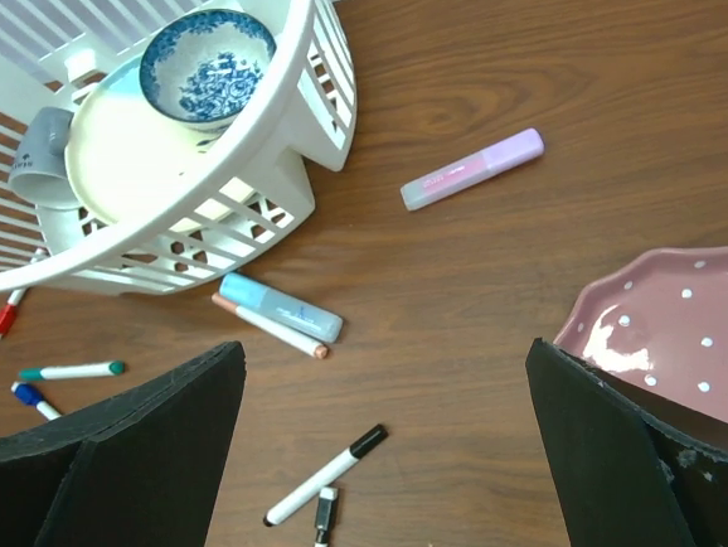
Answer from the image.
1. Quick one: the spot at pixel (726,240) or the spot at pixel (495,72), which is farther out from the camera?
spot at pixel (495,72)
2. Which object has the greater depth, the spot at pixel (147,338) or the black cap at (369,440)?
spot at pixel (147,338)
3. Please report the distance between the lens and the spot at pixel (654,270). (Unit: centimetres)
33.1
